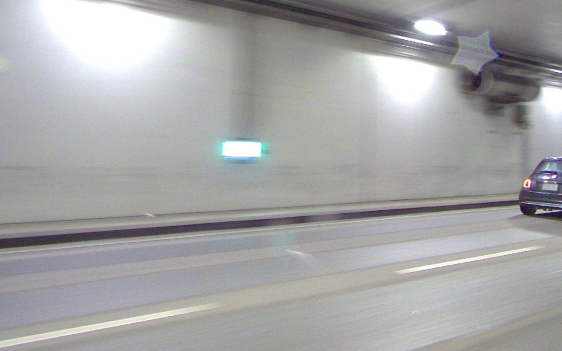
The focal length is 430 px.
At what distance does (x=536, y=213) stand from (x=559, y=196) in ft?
5.32

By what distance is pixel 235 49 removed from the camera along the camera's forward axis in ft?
31.6

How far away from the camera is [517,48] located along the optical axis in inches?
621

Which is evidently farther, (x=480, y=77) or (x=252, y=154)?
(x=480, y=77)

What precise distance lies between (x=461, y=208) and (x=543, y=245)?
4433 millimetres

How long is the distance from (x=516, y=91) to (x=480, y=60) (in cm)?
154

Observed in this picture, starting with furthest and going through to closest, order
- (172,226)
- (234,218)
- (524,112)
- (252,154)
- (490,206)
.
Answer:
(524,112) → (490,206) → (252,154) → (234,218) → (172,226)

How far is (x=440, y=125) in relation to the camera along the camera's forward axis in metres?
14.0

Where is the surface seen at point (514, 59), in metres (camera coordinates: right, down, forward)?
(8.41, -4.07, 16.29)

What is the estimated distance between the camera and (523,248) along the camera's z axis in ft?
24.3

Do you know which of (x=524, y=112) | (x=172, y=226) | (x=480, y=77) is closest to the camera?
(x=172, y=226)

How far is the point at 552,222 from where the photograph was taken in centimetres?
1011

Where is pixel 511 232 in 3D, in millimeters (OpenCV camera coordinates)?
(4318, 1017, 8639)

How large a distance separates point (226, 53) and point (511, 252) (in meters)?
6.50

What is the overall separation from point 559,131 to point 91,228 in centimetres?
1822

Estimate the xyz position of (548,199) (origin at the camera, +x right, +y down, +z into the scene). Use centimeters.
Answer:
(588, 49, 1015)

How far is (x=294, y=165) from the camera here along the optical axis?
1071cm

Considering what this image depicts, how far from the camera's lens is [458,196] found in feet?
44.8

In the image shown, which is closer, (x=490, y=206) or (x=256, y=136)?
(x=256, y=136)

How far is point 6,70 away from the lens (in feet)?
23.2

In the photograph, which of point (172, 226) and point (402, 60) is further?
point (402, 60)

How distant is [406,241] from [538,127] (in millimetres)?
12727

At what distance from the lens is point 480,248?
7.14 metres
